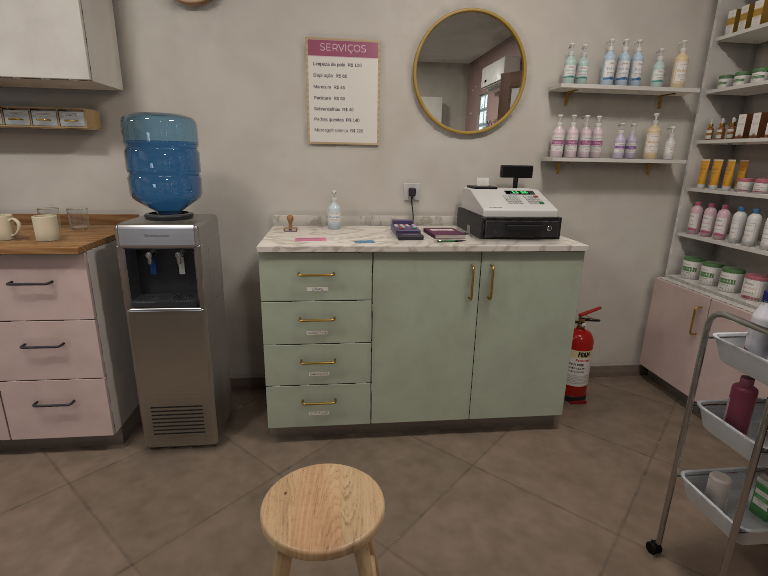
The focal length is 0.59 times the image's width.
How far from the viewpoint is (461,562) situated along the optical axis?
4.817ft

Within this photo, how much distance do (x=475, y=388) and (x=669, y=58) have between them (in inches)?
74.56

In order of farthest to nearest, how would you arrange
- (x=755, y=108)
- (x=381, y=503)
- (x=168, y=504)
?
1. (x=755, y=108)
2. (x=168, y=504)
3. (x=381, y=503)

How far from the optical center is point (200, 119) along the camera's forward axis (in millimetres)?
2129

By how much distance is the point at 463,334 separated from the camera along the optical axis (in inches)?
78.11

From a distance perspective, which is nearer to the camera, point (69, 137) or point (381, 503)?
point (381, 503)

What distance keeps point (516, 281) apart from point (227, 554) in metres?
1.46

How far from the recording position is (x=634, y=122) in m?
2.35

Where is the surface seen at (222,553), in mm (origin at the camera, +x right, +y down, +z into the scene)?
(-520, 855, 1484)

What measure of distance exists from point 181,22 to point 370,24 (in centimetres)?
82.9

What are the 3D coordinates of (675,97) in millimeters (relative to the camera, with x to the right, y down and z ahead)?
(1482, -969, 2343)

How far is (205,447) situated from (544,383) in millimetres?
1536

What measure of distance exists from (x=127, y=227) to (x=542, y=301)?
1.69 m

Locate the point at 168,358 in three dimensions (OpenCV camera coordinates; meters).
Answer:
(-0.878, 0.287, 1.878)

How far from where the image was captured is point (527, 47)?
219.9 cm

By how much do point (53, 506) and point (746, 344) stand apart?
7.545 ft

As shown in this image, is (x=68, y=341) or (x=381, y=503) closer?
(x=381, y=503)

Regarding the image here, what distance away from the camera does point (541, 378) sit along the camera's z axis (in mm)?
2087

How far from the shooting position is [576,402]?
242.8 centimetres

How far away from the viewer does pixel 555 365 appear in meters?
2.08

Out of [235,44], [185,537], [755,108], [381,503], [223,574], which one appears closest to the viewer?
[381,503]

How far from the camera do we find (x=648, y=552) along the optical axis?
1.52 m

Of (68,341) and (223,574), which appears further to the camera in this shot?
(68,341)
